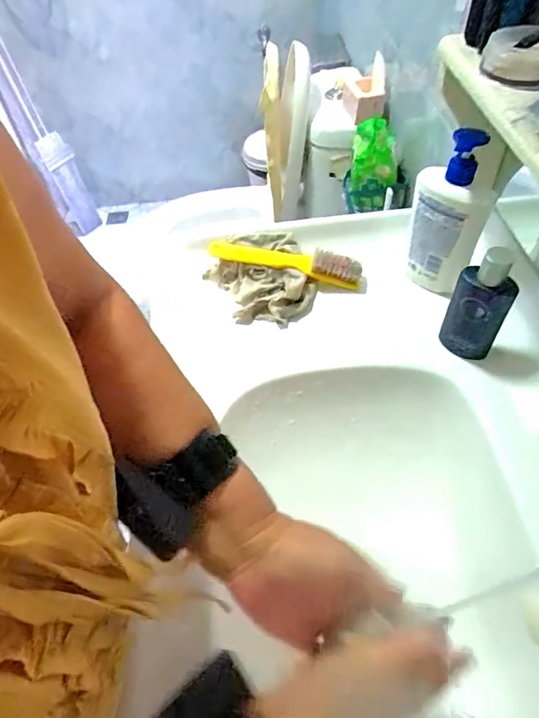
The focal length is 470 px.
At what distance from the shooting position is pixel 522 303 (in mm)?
489

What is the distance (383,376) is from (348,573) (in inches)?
10.59

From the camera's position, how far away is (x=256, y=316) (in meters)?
0.594

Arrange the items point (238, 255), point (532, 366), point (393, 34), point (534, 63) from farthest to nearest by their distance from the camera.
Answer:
1. point (393, 34)
2. point (238, 255)
3. point (532, 366)
4. point (534, 63)

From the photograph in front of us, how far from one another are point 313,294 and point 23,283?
1.430 feet

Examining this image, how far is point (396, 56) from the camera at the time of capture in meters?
1.162

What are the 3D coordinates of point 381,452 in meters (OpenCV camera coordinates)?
(0.135, 0.112, 0.558)

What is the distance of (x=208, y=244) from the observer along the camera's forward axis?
0.637m

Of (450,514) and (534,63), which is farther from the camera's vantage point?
(450,514)

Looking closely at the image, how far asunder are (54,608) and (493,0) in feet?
1.813

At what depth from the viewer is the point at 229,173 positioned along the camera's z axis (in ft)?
6.660

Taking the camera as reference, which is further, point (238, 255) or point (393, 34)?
point (393, 34)

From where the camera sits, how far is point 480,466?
51.1 cm

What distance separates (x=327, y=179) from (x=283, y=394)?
83.2 centimetres

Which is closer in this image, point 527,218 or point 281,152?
point 527,218

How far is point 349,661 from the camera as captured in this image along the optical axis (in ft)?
1.035

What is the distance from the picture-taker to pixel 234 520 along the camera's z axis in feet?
1.071

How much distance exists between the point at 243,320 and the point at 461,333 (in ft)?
0.859

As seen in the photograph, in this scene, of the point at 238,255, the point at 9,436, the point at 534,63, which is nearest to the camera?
the point at 9,436

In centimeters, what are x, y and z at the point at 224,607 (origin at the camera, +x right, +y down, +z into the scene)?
(-3.2, 17.6, 32.9)

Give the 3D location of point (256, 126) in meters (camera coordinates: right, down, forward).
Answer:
(-0.052, -0.930, 1.862)

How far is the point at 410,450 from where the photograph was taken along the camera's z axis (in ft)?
1.794

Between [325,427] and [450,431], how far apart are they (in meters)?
0.142
